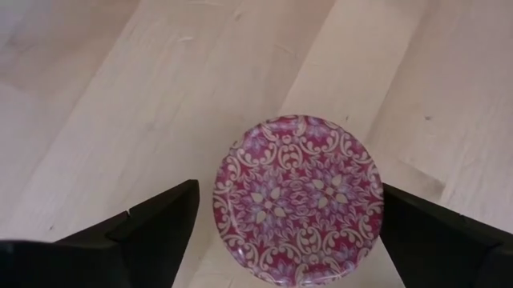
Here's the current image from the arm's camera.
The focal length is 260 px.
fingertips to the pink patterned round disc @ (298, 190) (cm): 2.6
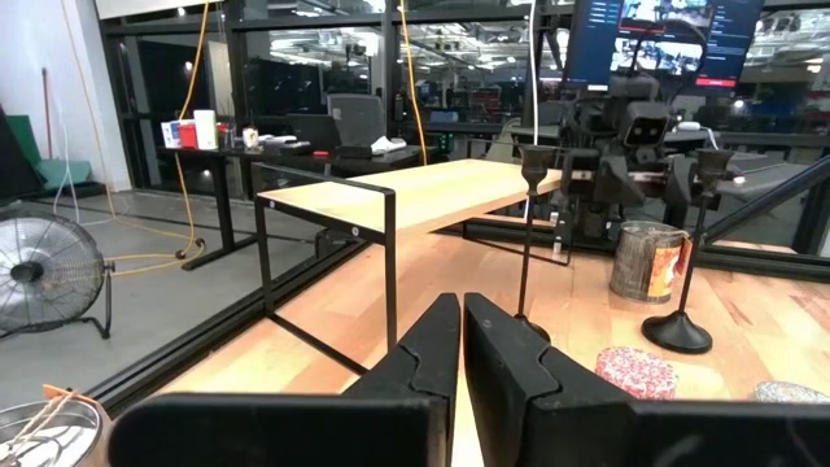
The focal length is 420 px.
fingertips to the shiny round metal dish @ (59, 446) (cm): 34.0
